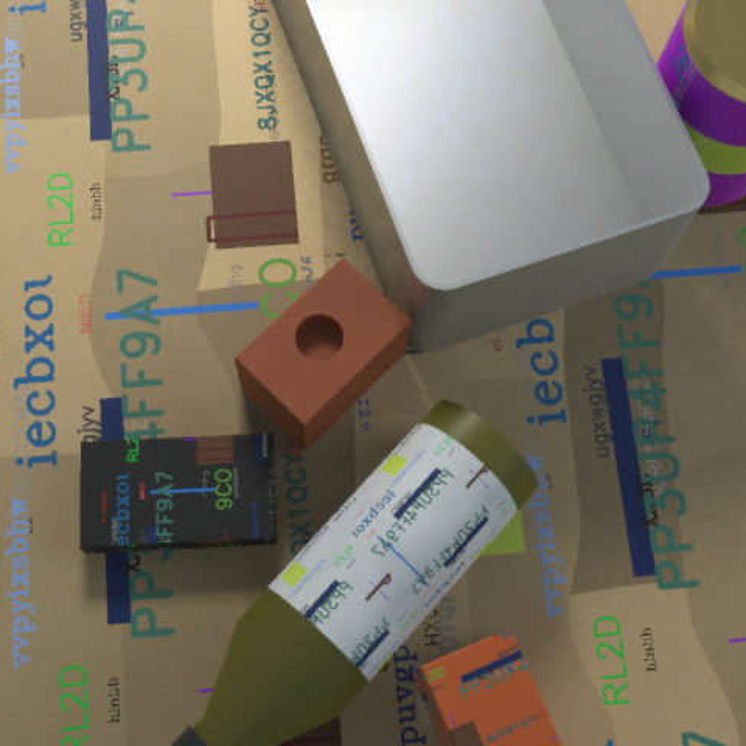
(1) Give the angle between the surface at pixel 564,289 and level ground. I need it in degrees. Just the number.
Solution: 90
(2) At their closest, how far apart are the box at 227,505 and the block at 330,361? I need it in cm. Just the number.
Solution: 0.7
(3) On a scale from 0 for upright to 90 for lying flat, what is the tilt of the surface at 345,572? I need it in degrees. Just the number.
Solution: 77
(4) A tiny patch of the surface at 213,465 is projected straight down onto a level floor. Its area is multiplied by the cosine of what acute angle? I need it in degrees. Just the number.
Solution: 0
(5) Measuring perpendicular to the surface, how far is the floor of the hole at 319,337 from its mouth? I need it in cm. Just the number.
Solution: 0.9
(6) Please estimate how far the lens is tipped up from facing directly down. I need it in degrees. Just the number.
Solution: 17
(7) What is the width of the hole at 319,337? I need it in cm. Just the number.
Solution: 2.2
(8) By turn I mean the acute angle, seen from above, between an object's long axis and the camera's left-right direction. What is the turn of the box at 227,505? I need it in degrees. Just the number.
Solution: 3
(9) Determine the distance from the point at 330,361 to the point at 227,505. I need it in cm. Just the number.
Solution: 8.1
